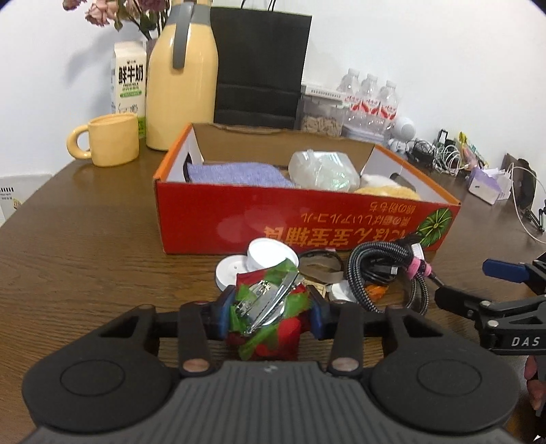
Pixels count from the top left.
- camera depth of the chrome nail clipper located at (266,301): 12 centimeters
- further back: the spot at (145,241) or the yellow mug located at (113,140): The yellow mug located at (113,140)
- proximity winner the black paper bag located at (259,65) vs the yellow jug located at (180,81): The yellow jug
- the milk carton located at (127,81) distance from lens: 42 centimeters
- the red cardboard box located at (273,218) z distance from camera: 21 centimeters
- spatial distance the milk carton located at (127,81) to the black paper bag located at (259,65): 30 centimeters
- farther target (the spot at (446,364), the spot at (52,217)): The spot at (52,217)
